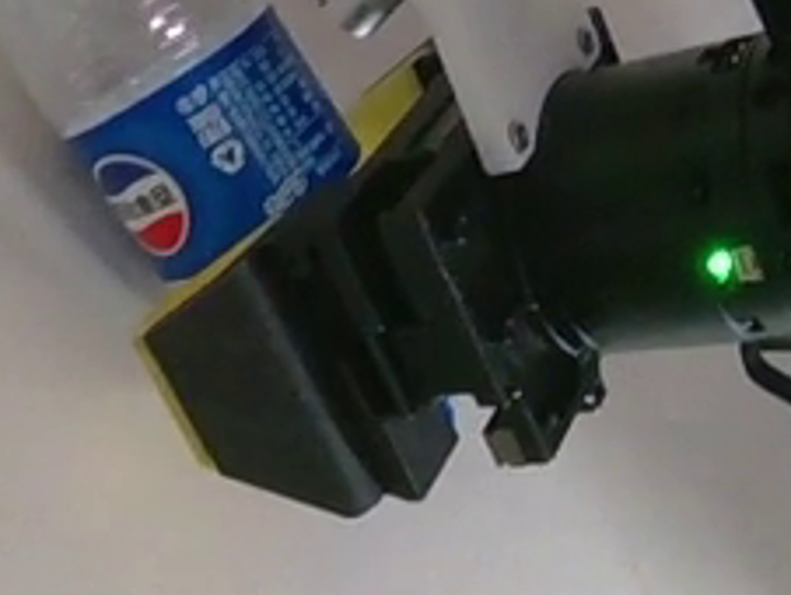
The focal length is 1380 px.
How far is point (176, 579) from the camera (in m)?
0.323
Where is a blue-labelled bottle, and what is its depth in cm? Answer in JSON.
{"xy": [201, 124], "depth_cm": 29.9}
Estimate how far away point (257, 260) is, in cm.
25.7
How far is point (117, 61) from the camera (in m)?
0.319
